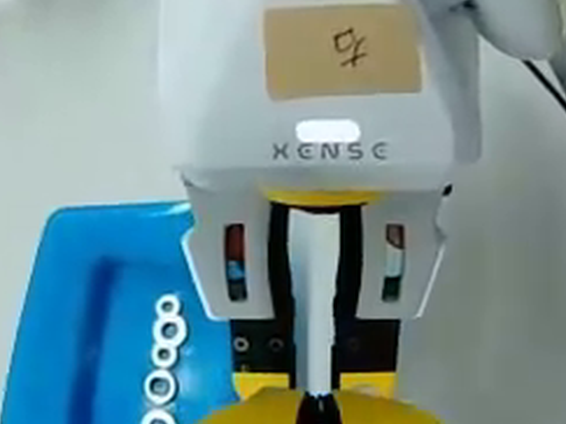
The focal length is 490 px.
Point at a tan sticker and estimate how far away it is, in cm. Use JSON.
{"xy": [322, 50], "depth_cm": 7.8}
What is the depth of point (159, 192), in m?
0.323
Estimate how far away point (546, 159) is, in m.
0.312
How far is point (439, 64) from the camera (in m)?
0.083
